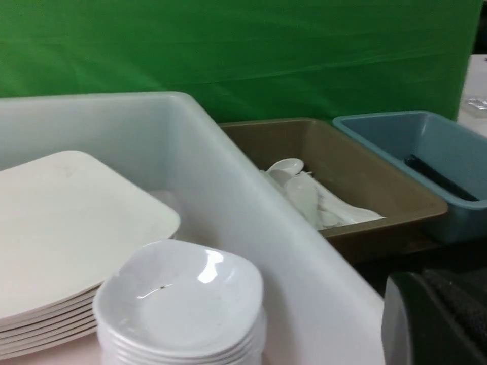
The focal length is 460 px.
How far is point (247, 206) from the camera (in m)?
0.451
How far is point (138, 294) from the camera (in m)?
0.392
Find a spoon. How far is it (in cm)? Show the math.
Location: (291, 165)
Endpoints: (273, 163), (302, 168)
Span in pixels = sqrt((302 - 273)**2 + (168 - 163)**2) = 29 px
Actual span ~ 4.7 cm
Distance from the camera = focal length * actual span / span in pixels = 460 * 4.7 / 29 = 74.6 cm
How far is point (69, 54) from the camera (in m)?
0.592
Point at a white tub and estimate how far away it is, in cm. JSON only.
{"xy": [147, 132], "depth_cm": 63.0}
